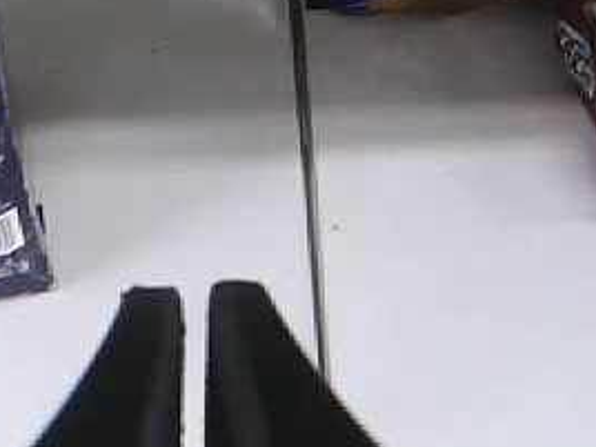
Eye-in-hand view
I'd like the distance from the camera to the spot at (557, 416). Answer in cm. 30.6cm
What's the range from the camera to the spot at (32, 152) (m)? 0.416m
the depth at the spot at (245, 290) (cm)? 11.4cm
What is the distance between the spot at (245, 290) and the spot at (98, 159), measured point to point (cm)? 30.9cm
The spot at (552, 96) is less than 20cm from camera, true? No
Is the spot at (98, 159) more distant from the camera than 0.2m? Yes
